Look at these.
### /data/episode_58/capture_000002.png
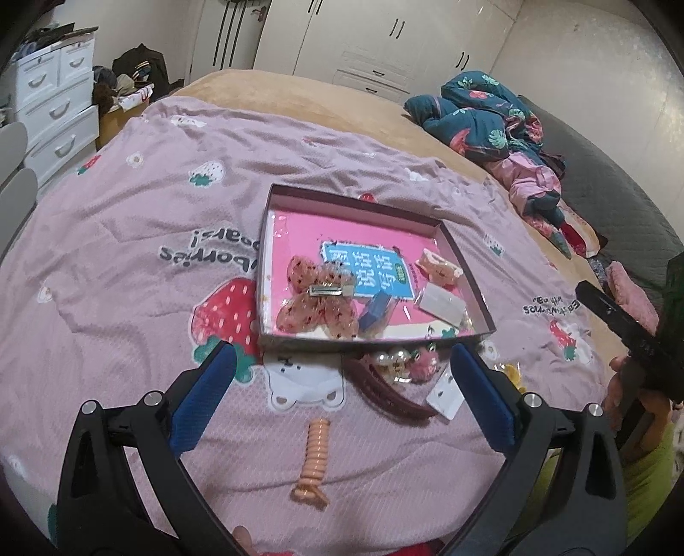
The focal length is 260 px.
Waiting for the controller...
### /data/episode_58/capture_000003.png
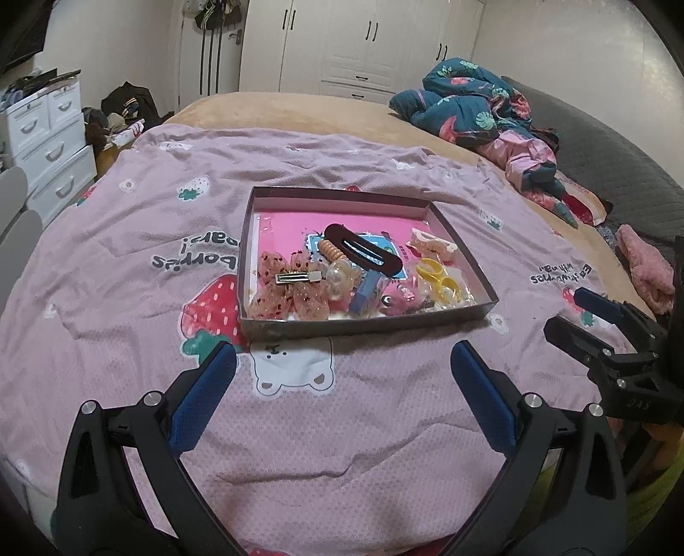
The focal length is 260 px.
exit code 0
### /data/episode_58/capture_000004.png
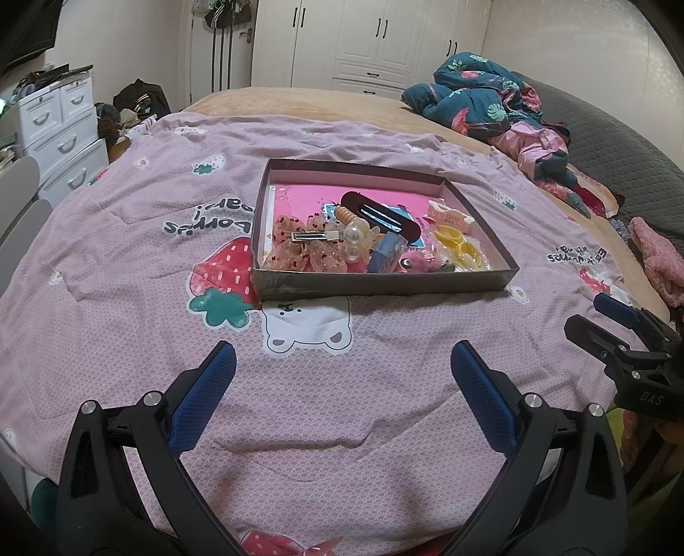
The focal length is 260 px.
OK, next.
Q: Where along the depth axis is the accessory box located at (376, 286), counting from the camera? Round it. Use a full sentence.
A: The depth of the accessory box located at (376, 286) is 9 inches.
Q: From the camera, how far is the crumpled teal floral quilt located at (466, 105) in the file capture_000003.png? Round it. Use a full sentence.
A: Along the camera's viewing axis, the crumpled teal floral quilt located at (466, 105) in the file capture_000003.png is 39 inches out.
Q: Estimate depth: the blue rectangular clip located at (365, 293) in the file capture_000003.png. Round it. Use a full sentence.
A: Looking through the camera, the blue rectangular clip located at (365, 293) in the file capture_000003.png is about 11 inches away.
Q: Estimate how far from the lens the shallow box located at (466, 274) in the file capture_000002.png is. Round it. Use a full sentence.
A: The shallow box located at (466, 274) in the file capture_000002.png appears at a camera distance of 15 inches.
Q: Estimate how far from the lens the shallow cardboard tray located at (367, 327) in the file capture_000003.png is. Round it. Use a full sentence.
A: The picture puts the shallow cardboard tray located at (367, 327) in the file capture_000003.png at a depth of 10 inches.
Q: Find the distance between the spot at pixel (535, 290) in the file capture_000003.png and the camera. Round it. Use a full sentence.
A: The spot at pixel (535, 290) in the file capture_000003.png has a depth from the camera of 15 inches.
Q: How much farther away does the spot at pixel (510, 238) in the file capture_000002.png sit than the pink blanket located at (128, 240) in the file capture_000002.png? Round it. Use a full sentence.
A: Relative to the camera, the spot at pixel (510, 238) in the file capture_000002.png is deeper than the pink blanket located at (128, 240) in the file capture_000002.png by 14 inches.
